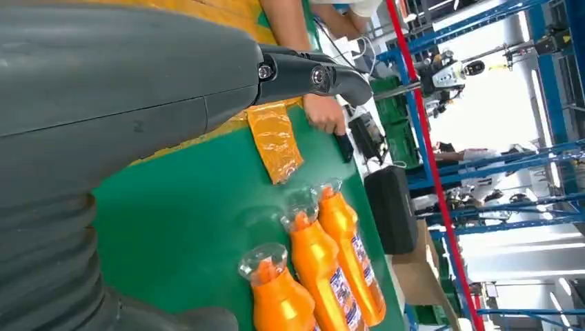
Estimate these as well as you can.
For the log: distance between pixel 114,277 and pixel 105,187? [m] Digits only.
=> 0.078
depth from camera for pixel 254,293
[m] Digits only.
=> 0.367
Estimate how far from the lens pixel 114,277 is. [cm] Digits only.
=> 25.0
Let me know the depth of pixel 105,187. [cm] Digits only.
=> 26.2
